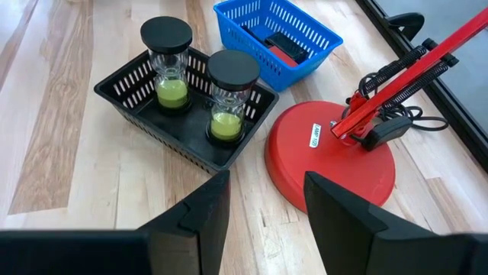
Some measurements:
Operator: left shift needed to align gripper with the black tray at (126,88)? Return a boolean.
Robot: true
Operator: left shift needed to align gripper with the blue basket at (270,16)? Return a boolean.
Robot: false
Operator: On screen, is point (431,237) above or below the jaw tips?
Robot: In the image, point (431,237) is below the jaw tips.
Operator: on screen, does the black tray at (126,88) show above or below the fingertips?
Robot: In the picture, the black tray at (126,88) is above the fingertips.
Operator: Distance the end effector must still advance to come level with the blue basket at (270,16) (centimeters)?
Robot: Around 35.2 centimeters forward.
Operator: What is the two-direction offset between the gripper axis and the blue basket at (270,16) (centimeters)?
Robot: It's 3.0 centimeters right and 10.1 centimeters up.
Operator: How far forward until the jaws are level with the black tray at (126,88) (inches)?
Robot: That'd be 6.7 inches.
